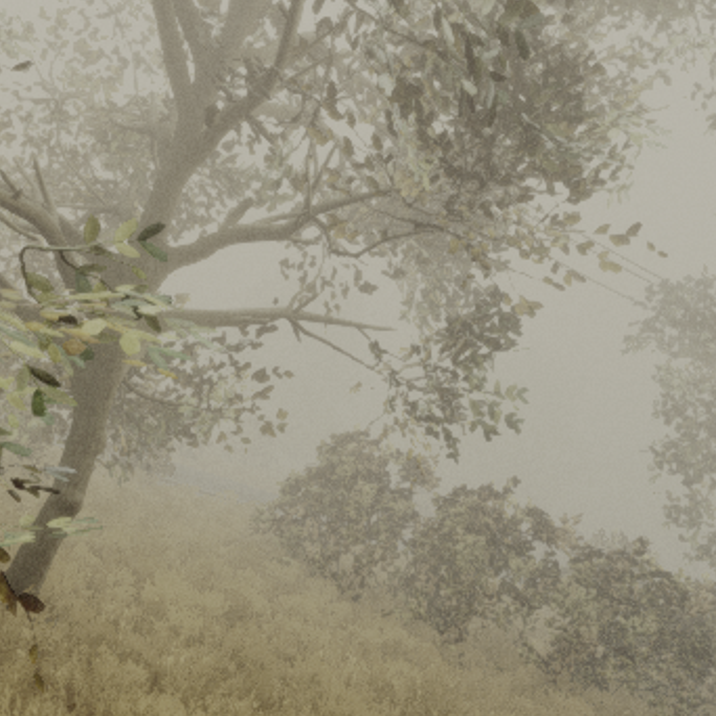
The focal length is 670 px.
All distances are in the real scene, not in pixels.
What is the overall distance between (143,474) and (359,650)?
11.9m

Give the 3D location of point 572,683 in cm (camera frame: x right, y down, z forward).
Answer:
(352, 540, 1152)

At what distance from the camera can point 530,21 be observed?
421 cm

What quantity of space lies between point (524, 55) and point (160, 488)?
16.5 meters

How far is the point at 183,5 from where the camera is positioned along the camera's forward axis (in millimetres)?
7151

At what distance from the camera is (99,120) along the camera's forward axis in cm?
962

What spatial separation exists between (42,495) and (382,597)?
6.82m

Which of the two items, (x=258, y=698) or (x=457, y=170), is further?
(x=258, y=698)

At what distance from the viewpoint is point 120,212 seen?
8328 millimetres

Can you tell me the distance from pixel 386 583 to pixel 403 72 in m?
11.4

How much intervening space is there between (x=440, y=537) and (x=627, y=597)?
12.0 ft

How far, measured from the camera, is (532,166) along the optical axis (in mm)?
6327

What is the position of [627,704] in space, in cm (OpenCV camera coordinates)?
(469, 609, 1228)

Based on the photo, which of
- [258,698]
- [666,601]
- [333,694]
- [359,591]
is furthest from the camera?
[359,591]

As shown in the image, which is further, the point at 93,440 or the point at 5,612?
the point at 93,440

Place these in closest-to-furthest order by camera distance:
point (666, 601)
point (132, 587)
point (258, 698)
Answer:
point (258, 698)
point (132, 587)
point (666, 601)

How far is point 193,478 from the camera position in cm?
2460

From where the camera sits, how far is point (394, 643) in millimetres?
10634

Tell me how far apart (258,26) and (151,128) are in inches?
75.6

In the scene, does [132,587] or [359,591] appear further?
[359,591]

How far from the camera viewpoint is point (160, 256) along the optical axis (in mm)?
3794

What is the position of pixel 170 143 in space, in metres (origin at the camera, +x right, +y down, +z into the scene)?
(-2.25, -2.56, 7.77)
